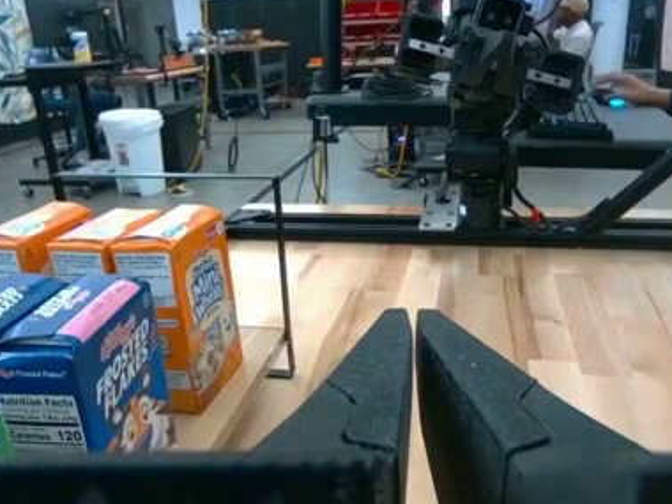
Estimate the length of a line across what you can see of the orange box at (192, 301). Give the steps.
True span ≈ 12.7 cm
Opposite edges: (159, 217), (224, 382)
Span in pixels = √((224 - 159)² + (382 - 217)²) = 177 px
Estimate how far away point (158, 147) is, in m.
4.214
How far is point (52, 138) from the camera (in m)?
4.486
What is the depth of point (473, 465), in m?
0.068
